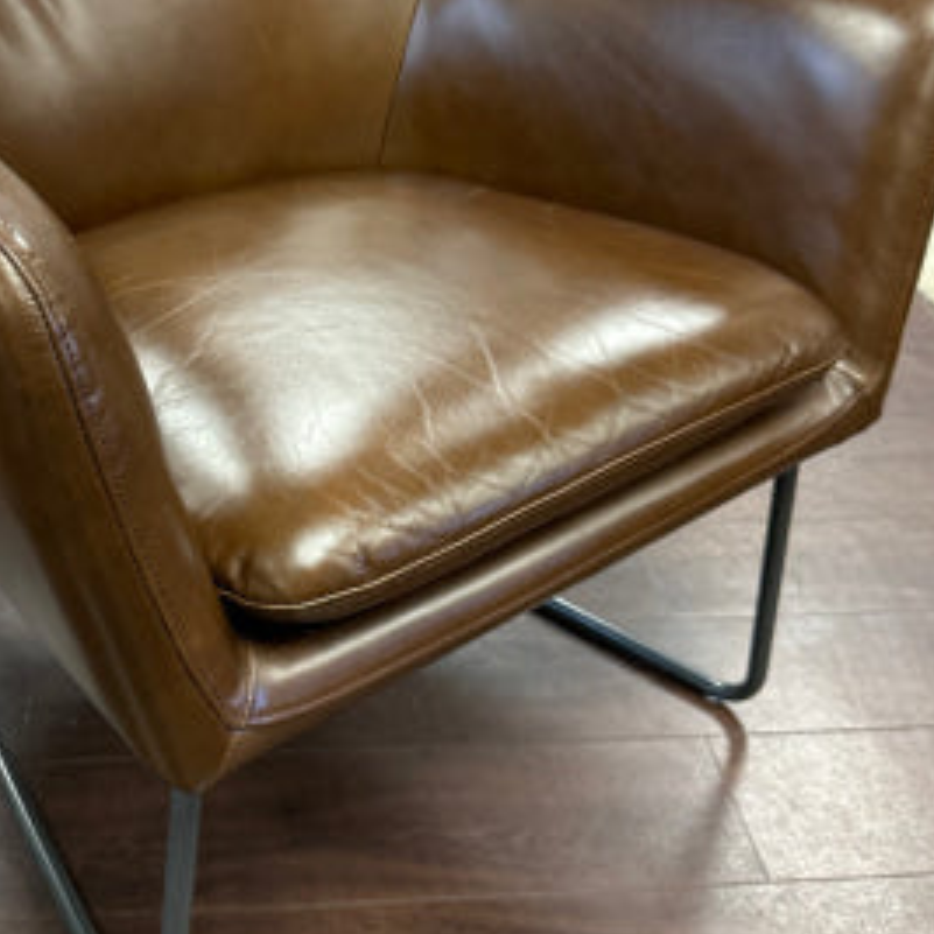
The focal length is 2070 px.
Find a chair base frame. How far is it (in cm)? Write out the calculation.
Location: (190, 802)
Edge pixels: (29, 851), (778, 606)
Apparent span = sqrt((778 - 29)^2 + (851 - 606)^2) = 788 px
Actual span ≈ 52.9 cm
Depth = focal length * actual span / apparent span = 2070 * 52.9 / 788 = 139.0 cm
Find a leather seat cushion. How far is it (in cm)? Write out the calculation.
Location: (428, 369)
Edge pixels: (155, 397), (834, 341)
Apparent span = sqrt((834 - 155)^2 + (397 - 341)^2) = 681 px
Actual span ≈ 45.6 cm
Depth = focal length * actual span / apparent span = 2070 * 45.6 / 681 = 138.6 cm
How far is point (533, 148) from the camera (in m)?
1.674
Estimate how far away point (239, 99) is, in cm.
171.1
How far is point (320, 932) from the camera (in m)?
1.510
